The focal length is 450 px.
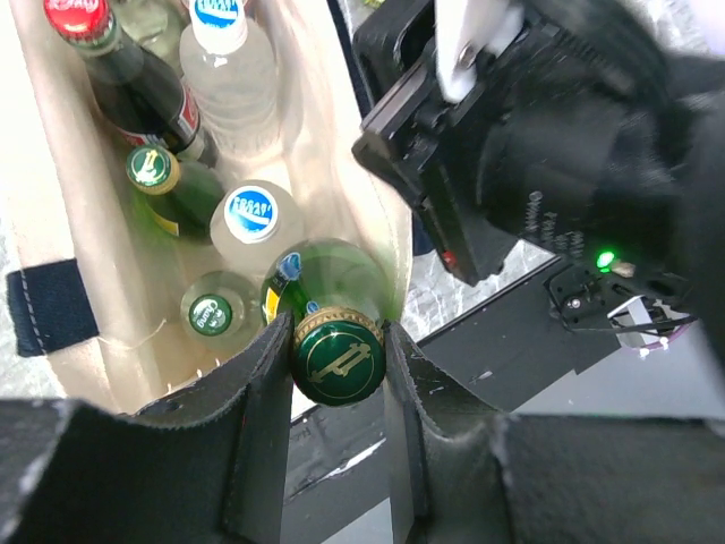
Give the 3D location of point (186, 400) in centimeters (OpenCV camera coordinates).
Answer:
(-3.0, 2.1, 7.5)

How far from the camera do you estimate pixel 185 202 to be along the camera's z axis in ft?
1.03

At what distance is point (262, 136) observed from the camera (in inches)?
15.94

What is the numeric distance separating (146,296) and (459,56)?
24.5cm

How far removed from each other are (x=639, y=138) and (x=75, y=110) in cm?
26.4

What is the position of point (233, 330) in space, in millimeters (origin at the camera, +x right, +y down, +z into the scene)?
(-84, 37, 294)

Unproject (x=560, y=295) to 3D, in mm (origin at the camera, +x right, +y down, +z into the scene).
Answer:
(225, 23, 498)

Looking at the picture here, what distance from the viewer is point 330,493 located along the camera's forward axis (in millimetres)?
58

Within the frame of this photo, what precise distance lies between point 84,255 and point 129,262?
0.153 ft

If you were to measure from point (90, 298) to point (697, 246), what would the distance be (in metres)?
0.23

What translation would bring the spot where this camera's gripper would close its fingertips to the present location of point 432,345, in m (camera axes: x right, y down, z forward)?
(0.082, 0.058, 0.328)

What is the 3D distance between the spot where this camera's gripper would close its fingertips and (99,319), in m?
0.14

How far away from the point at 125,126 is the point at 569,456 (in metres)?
0.33

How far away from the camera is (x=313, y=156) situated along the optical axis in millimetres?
403

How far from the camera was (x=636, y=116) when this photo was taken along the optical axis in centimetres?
9.5

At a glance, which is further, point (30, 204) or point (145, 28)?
point (145, 28)

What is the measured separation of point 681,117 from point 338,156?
0.18m

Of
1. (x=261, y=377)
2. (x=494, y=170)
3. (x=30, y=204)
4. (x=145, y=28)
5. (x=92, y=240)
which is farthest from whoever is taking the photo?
(x=145, y=28)

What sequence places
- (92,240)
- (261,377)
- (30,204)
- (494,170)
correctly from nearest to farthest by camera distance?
(261,377)
(494,170)
(30,204)
(92,240)

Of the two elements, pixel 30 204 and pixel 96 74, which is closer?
pixel 30 204

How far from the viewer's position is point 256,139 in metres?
0.41

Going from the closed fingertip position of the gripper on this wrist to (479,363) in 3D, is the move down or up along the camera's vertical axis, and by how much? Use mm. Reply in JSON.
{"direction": "down", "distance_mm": 79}

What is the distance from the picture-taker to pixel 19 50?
0.20m

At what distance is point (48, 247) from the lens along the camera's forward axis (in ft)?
0.64

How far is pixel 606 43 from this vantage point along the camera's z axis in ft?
0.32

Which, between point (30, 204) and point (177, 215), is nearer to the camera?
point (30, 204)

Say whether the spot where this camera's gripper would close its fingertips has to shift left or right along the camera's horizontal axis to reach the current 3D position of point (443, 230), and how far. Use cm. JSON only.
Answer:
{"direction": "right", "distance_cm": 3.2}
